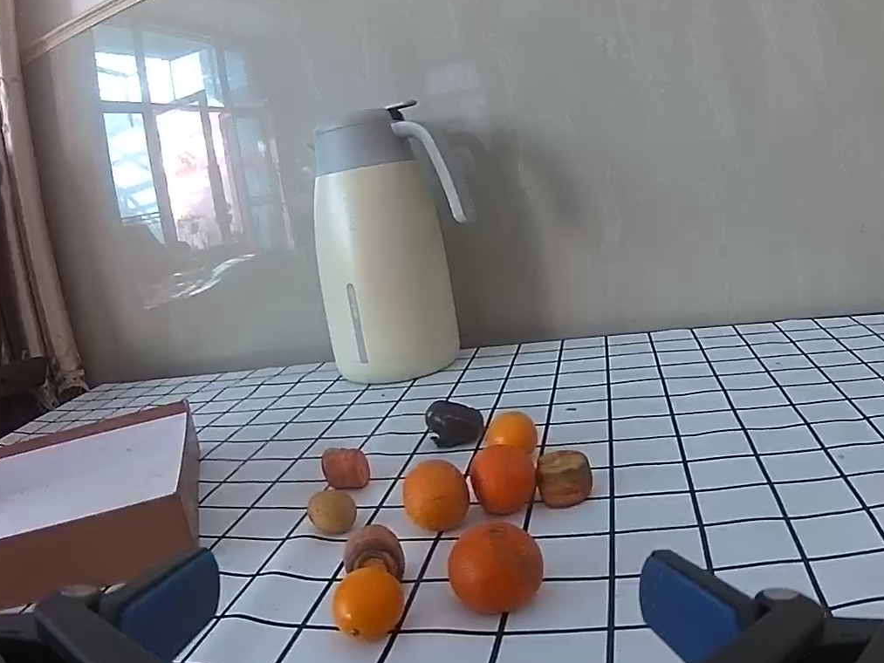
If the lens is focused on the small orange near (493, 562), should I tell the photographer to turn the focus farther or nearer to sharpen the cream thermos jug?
farther
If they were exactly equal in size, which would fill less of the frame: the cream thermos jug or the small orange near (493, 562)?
the cream thermos jug
